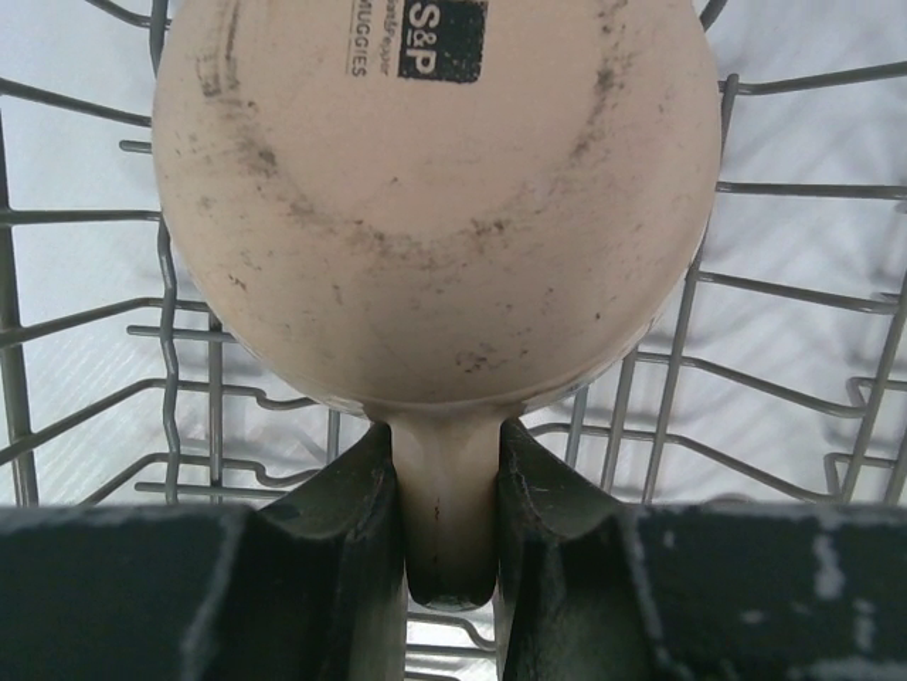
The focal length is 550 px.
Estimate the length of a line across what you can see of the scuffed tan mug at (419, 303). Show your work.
True size ≈ 7.5 cm
Edges: (210, 303), (662, 303)
Apparent size = 662 - 210 = 452 px
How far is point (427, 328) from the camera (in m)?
0.083
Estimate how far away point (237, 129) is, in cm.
8.0
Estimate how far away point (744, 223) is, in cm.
17.8
